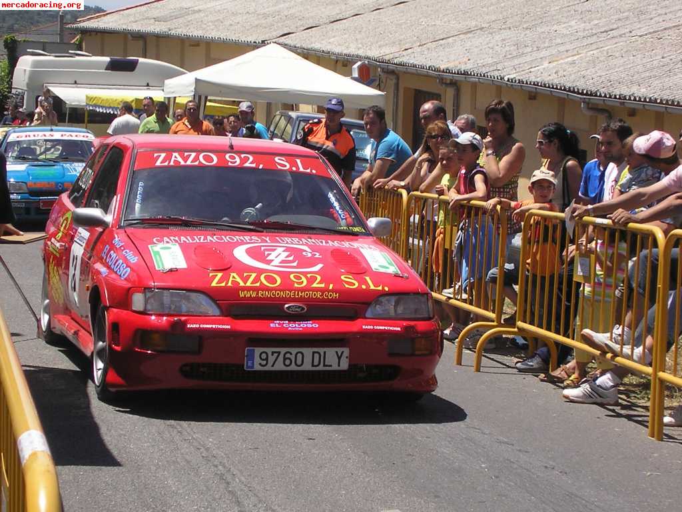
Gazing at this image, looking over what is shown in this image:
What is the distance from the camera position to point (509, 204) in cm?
881

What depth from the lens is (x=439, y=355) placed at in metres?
6.99

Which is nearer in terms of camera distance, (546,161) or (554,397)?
(554,397)

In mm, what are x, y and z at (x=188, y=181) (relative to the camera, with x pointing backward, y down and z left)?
(-7520, -487, 1002)

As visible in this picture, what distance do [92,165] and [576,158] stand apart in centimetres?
379

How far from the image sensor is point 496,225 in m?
8.94

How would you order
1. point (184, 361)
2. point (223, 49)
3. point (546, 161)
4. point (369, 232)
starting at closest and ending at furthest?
point (184, 361), point (369, 232), point (546, 161), point (223, 49)

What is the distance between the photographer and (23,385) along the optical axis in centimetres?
304

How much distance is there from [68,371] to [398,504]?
3.31 meters

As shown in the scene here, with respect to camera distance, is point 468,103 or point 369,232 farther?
point 468,103

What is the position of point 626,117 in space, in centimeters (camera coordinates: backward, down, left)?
(-1641, -199, -408)

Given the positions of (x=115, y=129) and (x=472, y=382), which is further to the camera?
(x=115, y=129)

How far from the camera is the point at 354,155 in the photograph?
43.4 feet

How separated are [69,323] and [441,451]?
2.97 meters

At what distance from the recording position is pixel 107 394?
6730 millimetres

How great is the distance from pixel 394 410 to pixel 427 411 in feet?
0.68

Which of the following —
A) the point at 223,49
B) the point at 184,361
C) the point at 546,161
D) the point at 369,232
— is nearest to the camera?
the point at 184,361

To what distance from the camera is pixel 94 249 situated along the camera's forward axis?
726cm

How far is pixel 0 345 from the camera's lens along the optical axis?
11.7 feet

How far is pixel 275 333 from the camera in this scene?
6.41m

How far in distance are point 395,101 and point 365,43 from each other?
68.7 inches

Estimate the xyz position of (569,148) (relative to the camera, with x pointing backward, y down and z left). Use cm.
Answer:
(-906, -85, -181)

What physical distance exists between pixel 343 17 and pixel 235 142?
2388cm
